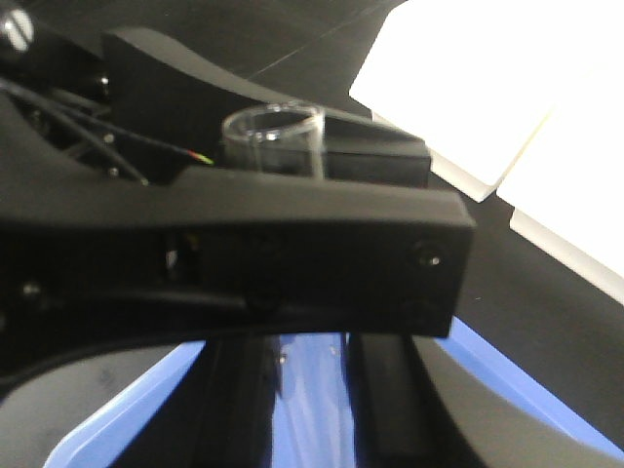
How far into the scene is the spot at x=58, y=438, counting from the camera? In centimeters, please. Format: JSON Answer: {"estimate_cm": 33.2}
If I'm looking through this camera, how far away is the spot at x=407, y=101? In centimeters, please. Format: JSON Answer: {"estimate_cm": 45.4}
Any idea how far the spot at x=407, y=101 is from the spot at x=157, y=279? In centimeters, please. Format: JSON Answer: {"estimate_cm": 41.2}
